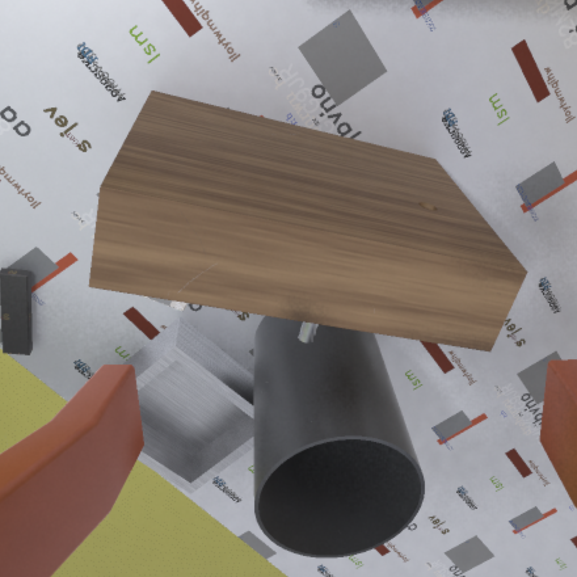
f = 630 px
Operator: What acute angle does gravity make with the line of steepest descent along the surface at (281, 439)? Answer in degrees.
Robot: 1
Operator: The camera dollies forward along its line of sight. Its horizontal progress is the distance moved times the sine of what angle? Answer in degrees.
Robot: 30
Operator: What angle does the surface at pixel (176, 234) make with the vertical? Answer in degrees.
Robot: 90
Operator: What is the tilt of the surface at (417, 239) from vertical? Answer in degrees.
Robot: 0
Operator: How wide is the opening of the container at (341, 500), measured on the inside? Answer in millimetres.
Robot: 90
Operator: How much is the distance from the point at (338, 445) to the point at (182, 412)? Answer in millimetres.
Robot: 125
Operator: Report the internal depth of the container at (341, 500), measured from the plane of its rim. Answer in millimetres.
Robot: 146
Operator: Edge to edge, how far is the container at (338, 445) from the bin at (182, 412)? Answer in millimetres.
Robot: 6
